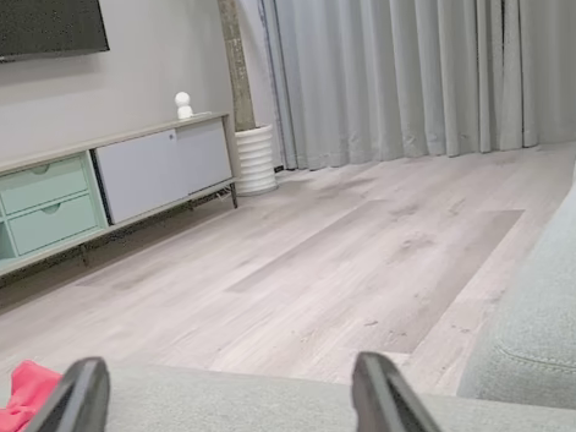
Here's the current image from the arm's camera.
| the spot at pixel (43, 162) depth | 2.166 m |
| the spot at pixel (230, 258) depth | 2.265 m |
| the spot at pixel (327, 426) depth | 0.392 m |
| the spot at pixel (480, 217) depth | 2.255 m |
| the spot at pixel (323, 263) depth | 2.017 m |
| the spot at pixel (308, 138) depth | 4.086 m |
